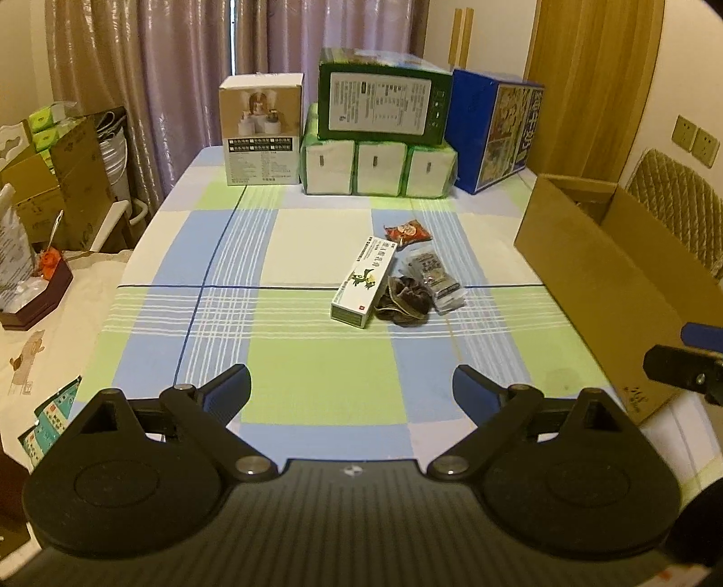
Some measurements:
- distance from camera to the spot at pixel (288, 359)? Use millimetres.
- 323 millimetres.
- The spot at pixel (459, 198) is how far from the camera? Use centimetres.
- 57.8 centimetres.
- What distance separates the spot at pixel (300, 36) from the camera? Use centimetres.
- Close to 112.0 centimetres.
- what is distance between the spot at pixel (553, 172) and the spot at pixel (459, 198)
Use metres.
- Somewhere around 0.468 metres.
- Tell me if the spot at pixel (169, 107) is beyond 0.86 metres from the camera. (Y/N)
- Y
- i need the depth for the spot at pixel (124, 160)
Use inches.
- About 45.9 inches.
